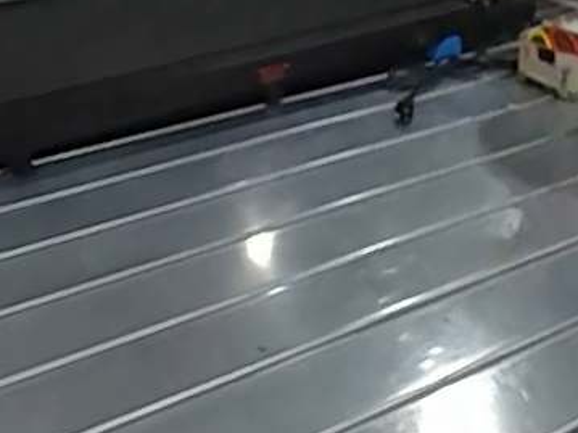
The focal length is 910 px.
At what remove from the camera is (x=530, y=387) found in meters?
0.797

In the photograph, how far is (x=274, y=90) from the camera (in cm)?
133.7

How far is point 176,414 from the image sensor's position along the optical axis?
0.762 m

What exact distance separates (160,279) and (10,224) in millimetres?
228

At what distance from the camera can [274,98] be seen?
1337 mm

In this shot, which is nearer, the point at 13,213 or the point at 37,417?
the point at 37,417

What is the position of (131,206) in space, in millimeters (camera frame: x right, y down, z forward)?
(-187, -12, 1082)

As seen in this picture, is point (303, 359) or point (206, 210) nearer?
point (303, 359)

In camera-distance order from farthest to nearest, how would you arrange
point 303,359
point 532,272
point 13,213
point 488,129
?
1. point 488,129
2. point 13,213
3. point 532,272
4. point 303,359

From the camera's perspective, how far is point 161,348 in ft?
2.745

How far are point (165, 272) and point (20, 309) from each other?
150 millimetres

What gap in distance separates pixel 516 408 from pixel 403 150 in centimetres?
53.9

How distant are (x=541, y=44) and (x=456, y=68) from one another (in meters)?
0.137

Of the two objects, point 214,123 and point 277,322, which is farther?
point 214,123

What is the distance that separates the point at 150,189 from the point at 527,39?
647mm

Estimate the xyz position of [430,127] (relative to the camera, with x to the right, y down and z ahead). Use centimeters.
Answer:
(20.0, -12.5, 127.6)

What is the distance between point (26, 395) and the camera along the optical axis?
782 millimetres

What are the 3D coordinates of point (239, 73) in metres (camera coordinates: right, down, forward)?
(-0.073, -0.209, 1.322)

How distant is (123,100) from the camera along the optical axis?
1233 millimetres

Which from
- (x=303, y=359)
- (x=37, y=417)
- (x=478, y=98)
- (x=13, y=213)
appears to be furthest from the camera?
(x=478, y=98)

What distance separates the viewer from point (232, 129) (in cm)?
129.0

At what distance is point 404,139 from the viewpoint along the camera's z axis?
125.9cm

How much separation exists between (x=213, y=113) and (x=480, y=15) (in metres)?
0.470
